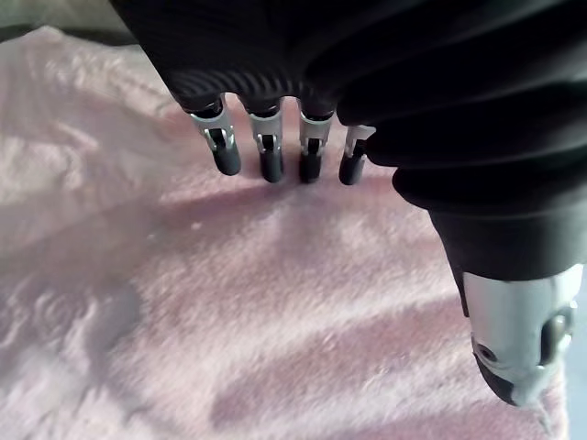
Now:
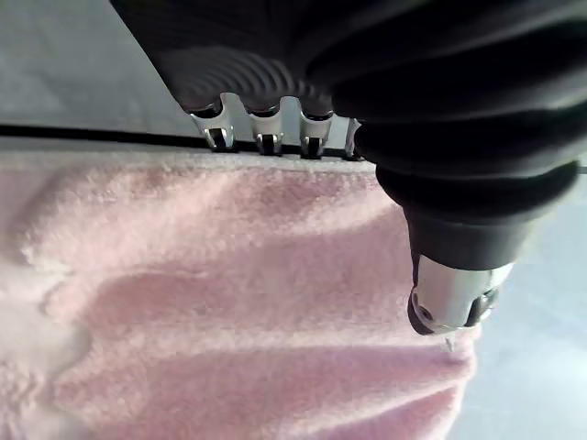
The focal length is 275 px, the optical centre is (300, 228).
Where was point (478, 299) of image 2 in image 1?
on the gripper
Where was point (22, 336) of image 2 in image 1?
out of view
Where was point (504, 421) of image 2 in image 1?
out of view
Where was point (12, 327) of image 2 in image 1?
out of view
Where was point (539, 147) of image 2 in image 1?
on the gripper
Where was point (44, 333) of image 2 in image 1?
out of view
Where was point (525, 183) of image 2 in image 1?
on the gripper
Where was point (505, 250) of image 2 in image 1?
on the gripper
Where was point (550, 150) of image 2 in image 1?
on the gripper
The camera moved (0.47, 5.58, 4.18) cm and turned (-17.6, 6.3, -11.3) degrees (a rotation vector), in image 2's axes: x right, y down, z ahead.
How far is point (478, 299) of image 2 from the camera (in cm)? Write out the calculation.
Match in image 1: it moves with the camera, so can't triangulate
Estimated depth ≈ 8.6 cm
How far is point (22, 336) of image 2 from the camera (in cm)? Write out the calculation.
Match in image 1: out of view, so can't triangulate
Estimated depth ≈ 16.4 cm
